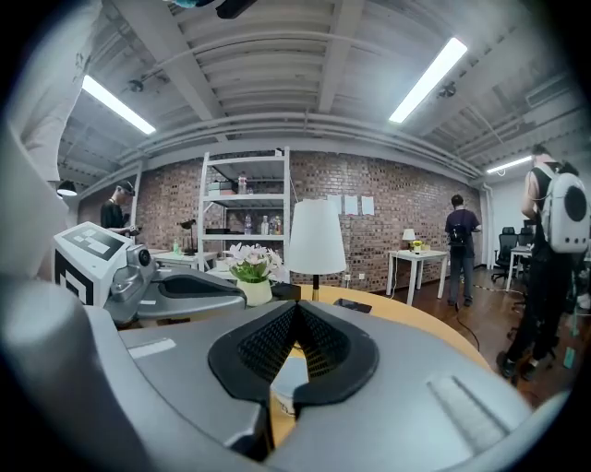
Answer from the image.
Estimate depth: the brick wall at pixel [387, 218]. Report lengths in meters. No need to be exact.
2.03 m.
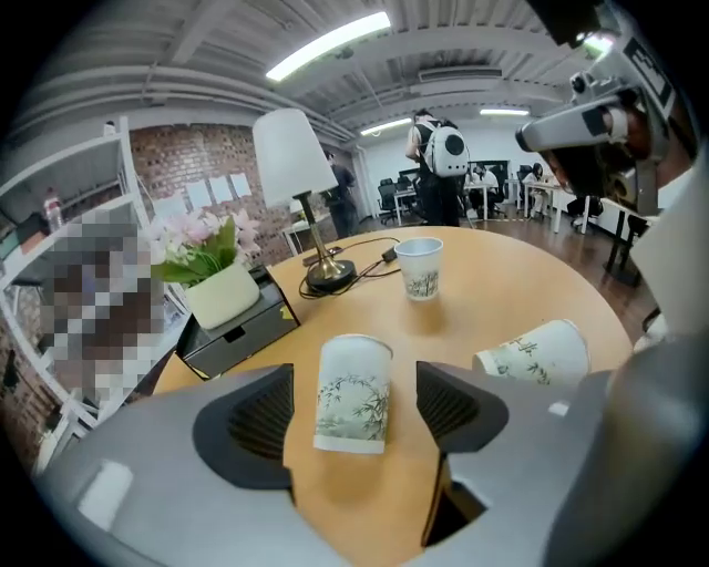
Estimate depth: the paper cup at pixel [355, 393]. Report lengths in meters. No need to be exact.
0.11 m.
